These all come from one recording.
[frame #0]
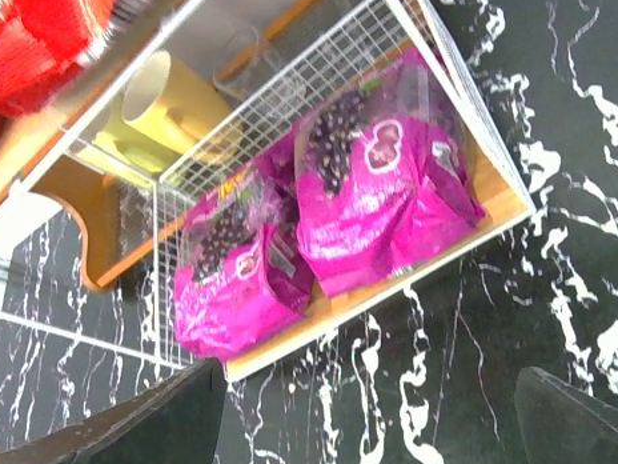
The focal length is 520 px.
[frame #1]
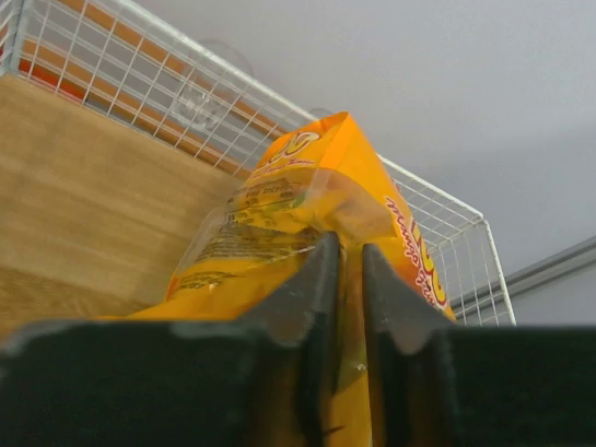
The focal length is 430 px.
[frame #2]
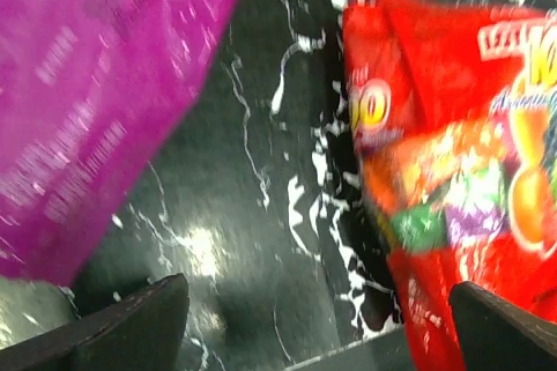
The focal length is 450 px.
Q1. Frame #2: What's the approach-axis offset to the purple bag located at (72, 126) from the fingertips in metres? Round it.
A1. 0.02 m

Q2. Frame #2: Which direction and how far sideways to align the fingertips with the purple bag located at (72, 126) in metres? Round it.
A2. left by 0.07 m

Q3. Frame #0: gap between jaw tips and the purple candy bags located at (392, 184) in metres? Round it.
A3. 0.21 m

